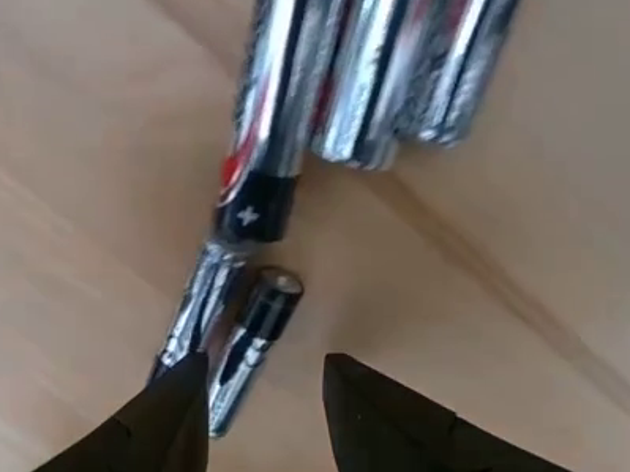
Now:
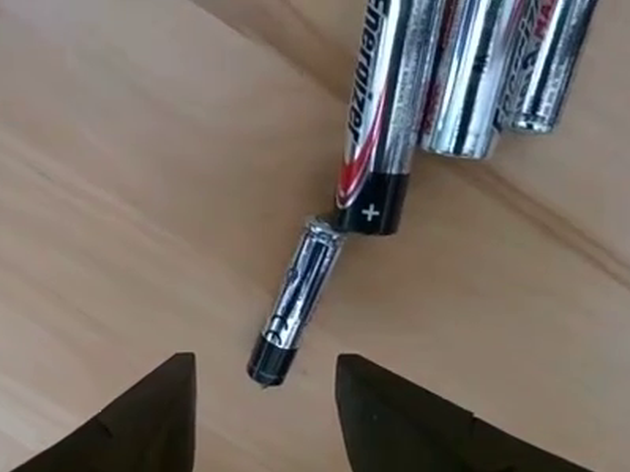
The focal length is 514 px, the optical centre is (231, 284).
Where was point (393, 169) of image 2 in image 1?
[281, 171]
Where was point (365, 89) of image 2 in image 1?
[250, 72]
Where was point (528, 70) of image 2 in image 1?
[436, 72]
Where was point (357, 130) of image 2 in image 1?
[240, 119]
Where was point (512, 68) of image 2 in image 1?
[419, 66]
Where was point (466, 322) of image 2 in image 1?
[361, 343]
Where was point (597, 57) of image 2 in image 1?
[523, 65]
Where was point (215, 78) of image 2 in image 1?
[100, 39]
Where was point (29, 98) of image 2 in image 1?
out of view
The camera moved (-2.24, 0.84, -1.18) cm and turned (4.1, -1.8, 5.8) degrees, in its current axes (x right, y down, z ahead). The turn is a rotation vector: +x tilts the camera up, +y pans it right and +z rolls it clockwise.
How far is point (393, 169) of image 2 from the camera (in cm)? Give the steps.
Same point in image 1: (281, 171)
Lens distortion: small
Corrected for the turn = (281, 171) rotated by (-4.1, 1.8, -5.8) degrees = (287, 203)
Disparity in x = 287 - 393 = -106 px
Pixels from centre = 287 - 231 = 56 px
Depth = (focal length * move right - pixels from centre * move ahead) / disparity = (514 * (-2.24) - 56 * (-1.18)) / (-106) = (-1151.36 - (-66.08)) / (-106) = -1085.28 / (-106) = 10.2 cm
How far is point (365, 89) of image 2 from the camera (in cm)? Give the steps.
Same point in image 1: (250, 72)
Lens distortion: small
Corrected for the turn = (250, 72) rotated by (-4.1, 1.8, -5.8) degrees = (246, 112)
Disparity in x = 246 - 365 = -119 px
Pixels from centre = 246 - 231 = 15 px
Depth = (focal length * move right - pixels from centre * move ahead) / disparity = (514 * (-2.24) - 15 * (-1.18)) / (-119) = (-1151.36 - (-17.7)) / (-119) = -1133.66 / (-119) = 9.5 cm
